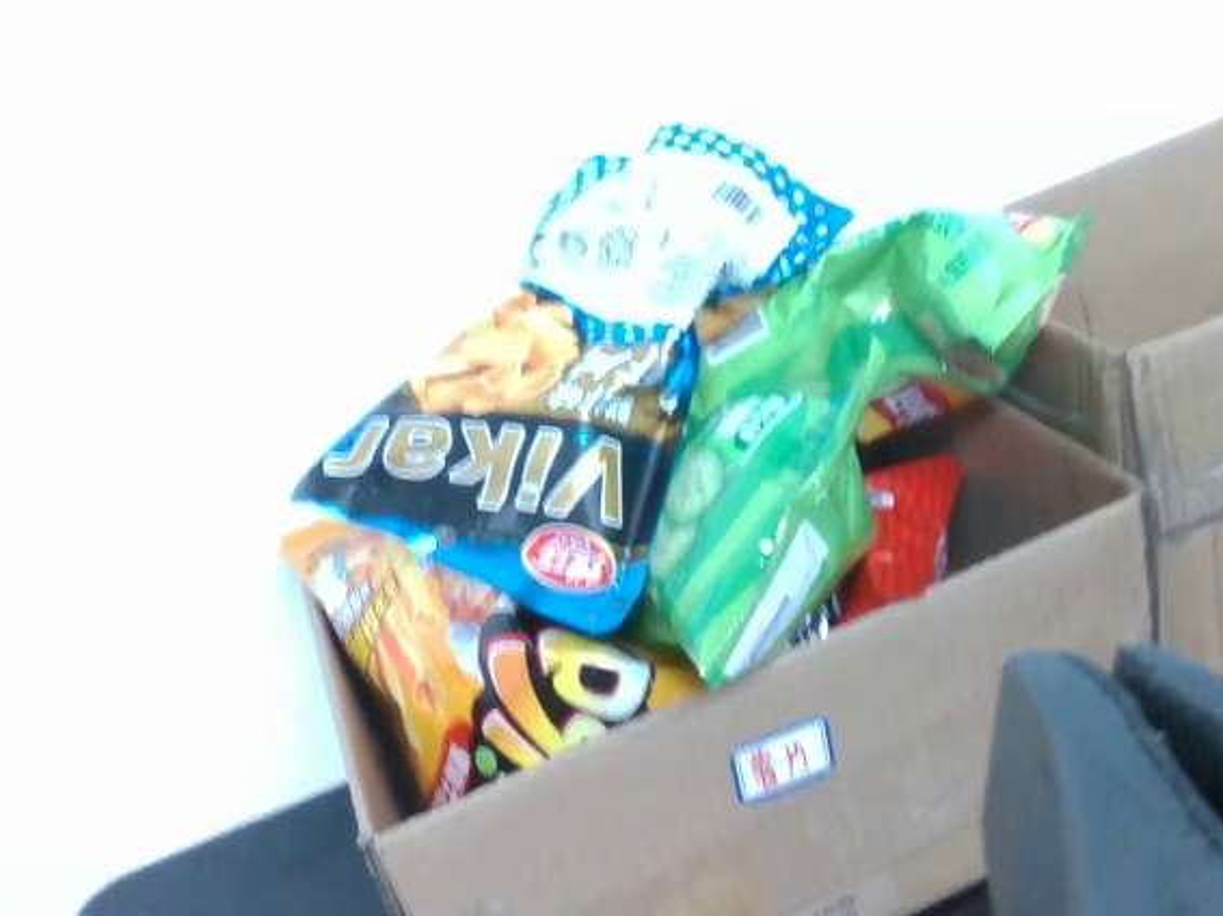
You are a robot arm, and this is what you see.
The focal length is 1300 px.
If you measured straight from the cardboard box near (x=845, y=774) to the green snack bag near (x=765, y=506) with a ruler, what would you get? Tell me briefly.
They're about 118 mm apart.

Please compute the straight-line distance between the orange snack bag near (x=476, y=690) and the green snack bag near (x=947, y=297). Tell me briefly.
About 230 mm, straight-line.

